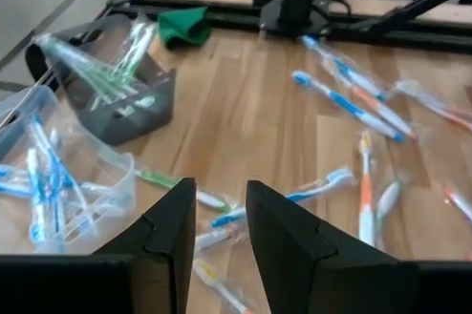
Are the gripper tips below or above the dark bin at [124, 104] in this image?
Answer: The gripper tips appear below the dark bin at [124, 104] in the image.
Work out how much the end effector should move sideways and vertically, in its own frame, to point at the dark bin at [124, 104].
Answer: In gripper coordinates, pointing the fingers straight at the dark bin at [124, 104] calls for a shift of 94mm to the left and 27mm down.
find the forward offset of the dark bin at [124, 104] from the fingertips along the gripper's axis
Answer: Along the tool axis, the dark bin at [124, 104] sits beyond the tool tip by 274mm.
